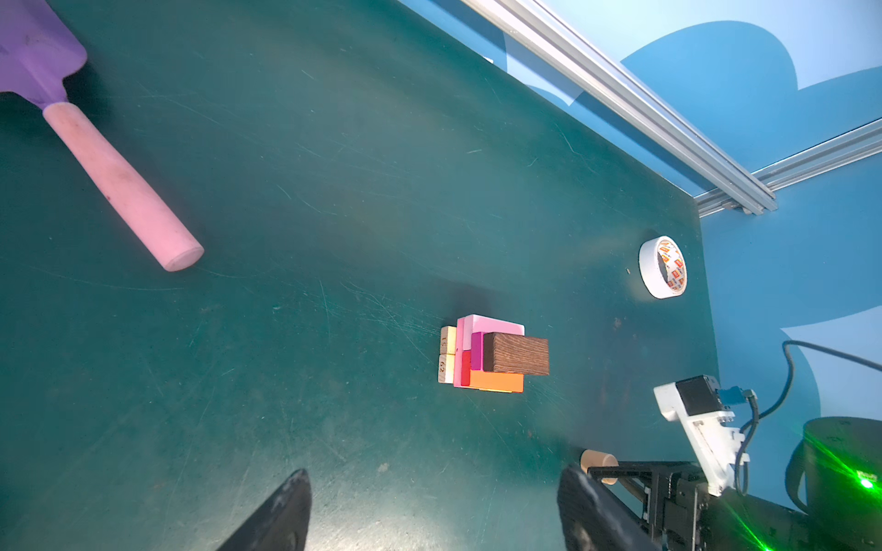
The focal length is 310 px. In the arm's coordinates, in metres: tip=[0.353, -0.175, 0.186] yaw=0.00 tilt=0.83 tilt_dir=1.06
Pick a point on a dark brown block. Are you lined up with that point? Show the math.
Dark brown block: at (515, 354)
Spot straight below the gripper: (328, 417)
Error right in the image ≈ 0.129 m
Error up in the image ≈ 0.044 m
Image right, in the arm's axes = (cos(yaw), sin(yaw)) = (cos(0.00), sin(0.00)) = (1.000, 0.000)
Image up, in the arm's axes = (-sin(yaw), cos(yaw)) = (0.000, 1.000)
Move = error right × image right + error up × image up = 0.129 × (1.000, 0.000) + 0.044 × (0.000, 1.000) = (0.129, 0.044) m
New position = tip + move = (0.353, -0.175) + (0.129, 0.044) = (0.482, -0.131) m
Distance to move = √(0.129² + 0.044²) = 0.136 m
Lined up (within 0.02 m)? 0.136 ≥ 0.02, so no
